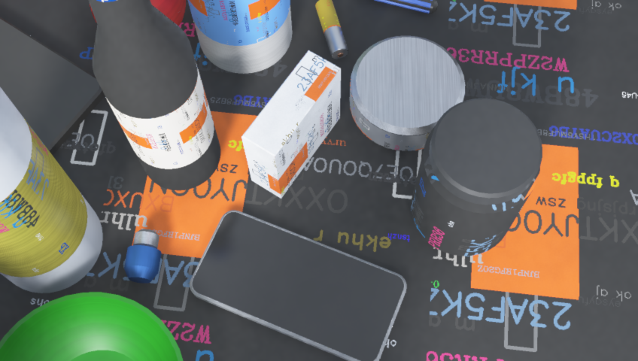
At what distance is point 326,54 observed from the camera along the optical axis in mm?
641

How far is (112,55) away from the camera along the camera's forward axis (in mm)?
447

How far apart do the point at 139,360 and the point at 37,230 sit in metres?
0.12

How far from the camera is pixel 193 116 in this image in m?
0.52

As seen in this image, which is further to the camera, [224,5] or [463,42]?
[463,42]

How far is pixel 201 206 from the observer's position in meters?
0.59

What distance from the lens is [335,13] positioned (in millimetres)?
645

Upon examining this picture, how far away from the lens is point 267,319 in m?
0.55

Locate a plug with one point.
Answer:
[143, 257]

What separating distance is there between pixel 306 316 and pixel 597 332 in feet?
0.66

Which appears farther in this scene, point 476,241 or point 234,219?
point 234,219

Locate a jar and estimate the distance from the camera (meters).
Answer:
[475, 176], 0.477 meters

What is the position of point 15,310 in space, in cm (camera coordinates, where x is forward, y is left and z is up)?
(56.2, 21.3, -9.2)

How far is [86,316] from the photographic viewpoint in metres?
0.54

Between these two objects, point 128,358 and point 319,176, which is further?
point 319,176

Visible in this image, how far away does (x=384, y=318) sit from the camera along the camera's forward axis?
548 millimetres

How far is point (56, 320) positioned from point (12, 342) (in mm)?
30

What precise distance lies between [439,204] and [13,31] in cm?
37.3

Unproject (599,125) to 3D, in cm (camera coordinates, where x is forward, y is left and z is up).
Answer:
(61.3, -21.5, 4.2)
